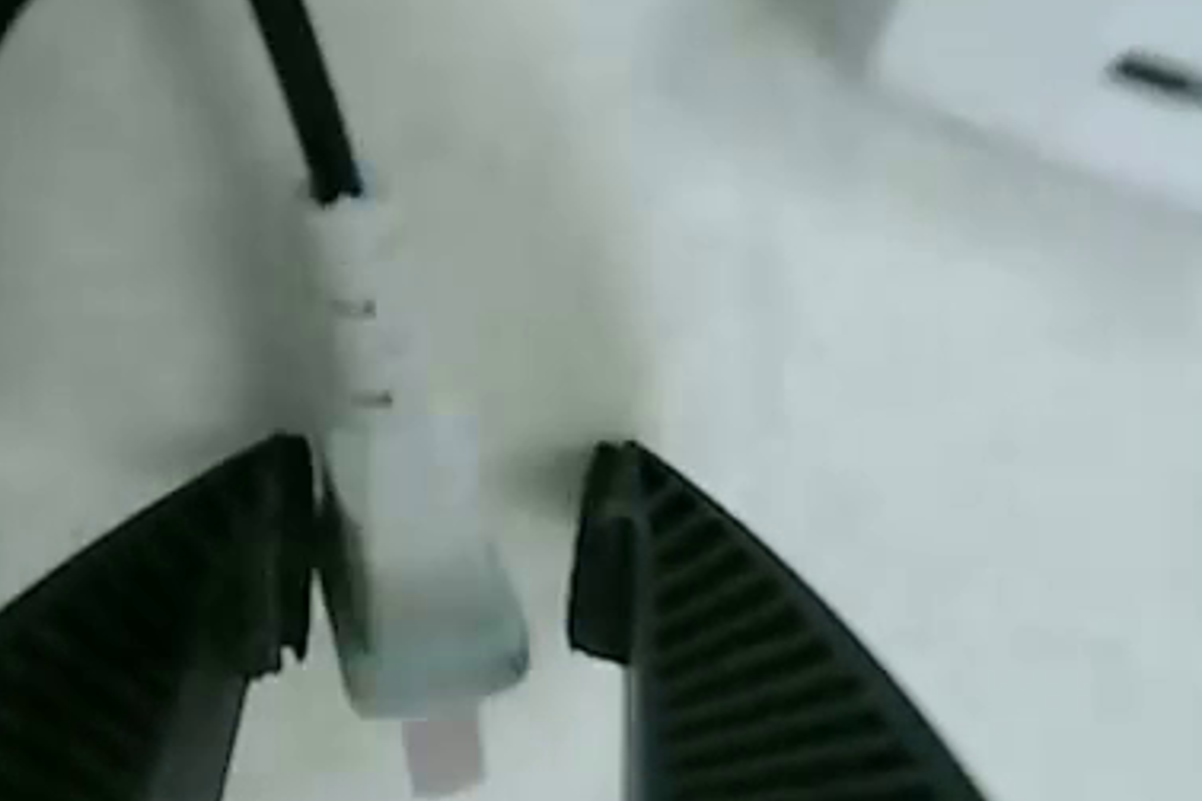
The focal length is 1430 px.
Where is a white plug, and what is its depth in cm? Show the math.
Location: (422, 601)
Edge pixels: (329, 510), (478, 477)
Apparent span = sqrt((478 - 329)^2 + (510 - 477)^2) = 153 px
Physical span ≈ 1.3 cm
Depth = focal length * physical span / apparent span = 1430 * 1.3 / 153 = 12.2 cm
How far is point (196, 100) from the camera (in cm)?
10.7
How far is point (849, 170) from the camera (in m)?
0.106
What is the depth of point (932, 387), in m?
0.114
